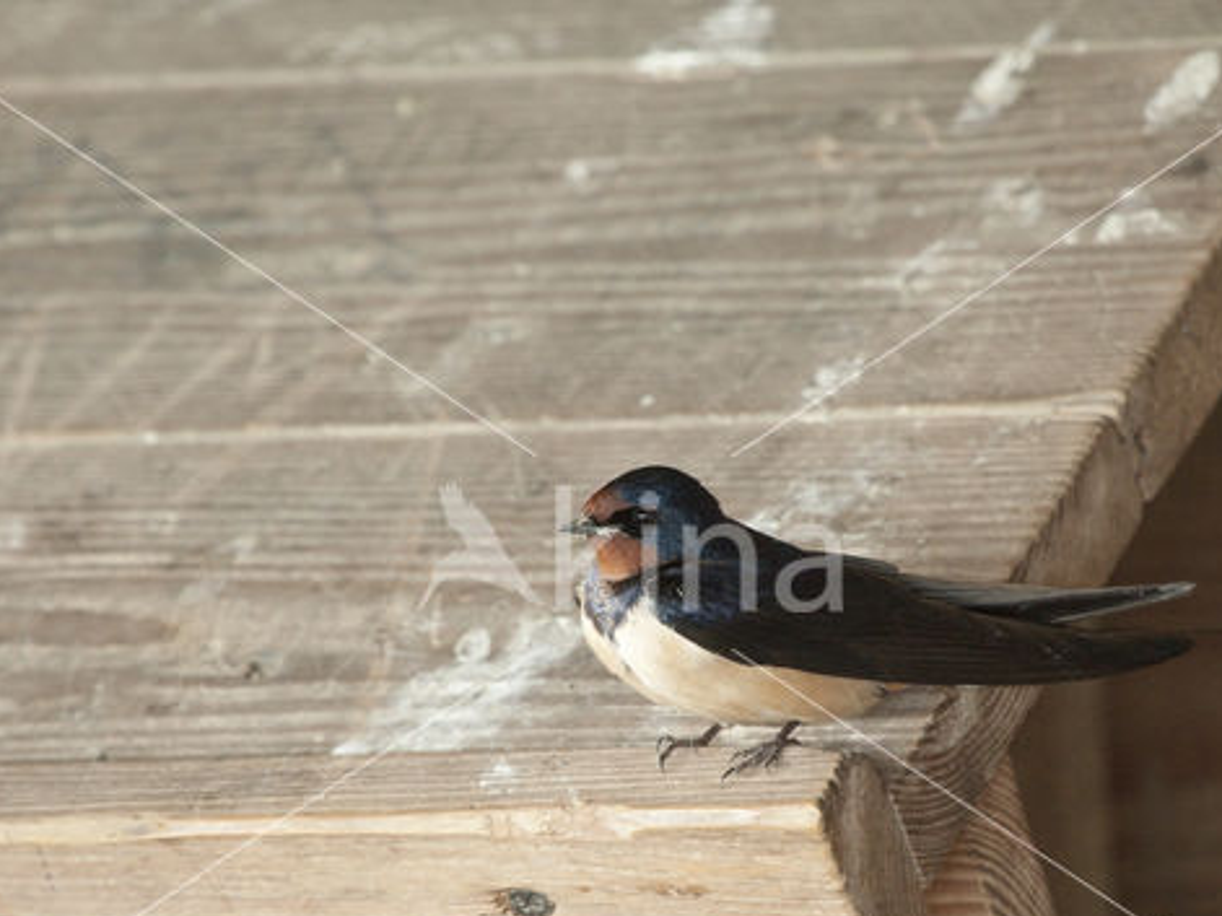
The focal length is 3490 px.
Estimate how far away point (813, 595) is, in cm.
80.0
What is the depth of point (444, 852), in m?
0.781
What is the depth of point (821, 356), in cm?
97.3
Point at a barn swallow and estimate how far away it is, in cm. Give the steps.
Position in the image: (813, 621)
Edge pixels: (579, 595), (1186, 647)
Size in the image = √((1186 - 579)² + (647 - 595)²) = 609 px
Real size ≈ 14.0 cm
Distance = focal length · real size / size in the image = 3490 · 14.0 / 609 = 80.2 cm
